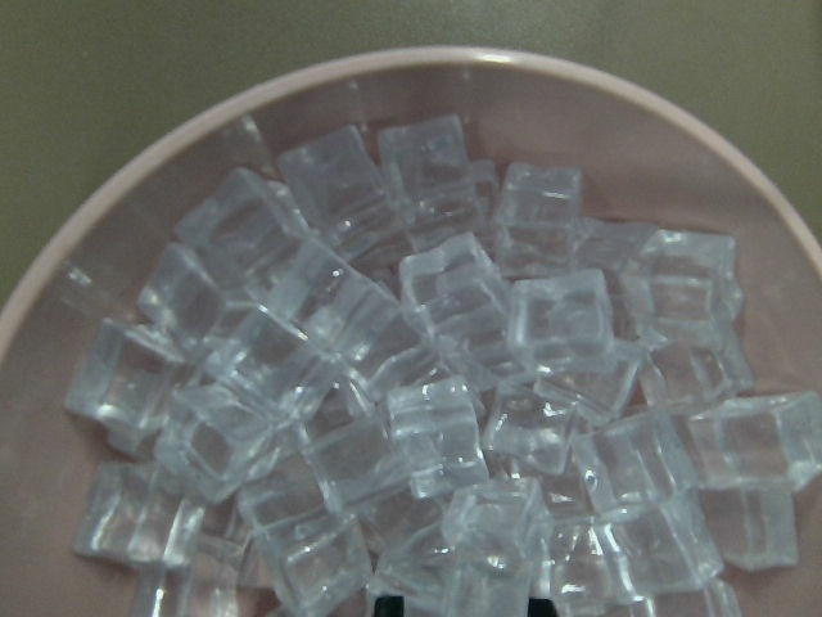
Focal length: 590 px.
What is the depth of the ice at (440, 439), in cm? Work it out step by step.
Actual size ≈ 3.0 cm
Opposite edges: (429, 383), (451, 492)
Apparent size = √((451 - 429)² + (492 - 383)²) = 111 px
Distance = focal length × actual size / apparent size = 590 × 3.0 / 111 = 15.9 cm
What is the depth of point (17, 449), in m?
0.119
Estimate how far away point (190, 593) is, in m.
0.155
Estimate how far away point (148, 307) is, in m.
0.133
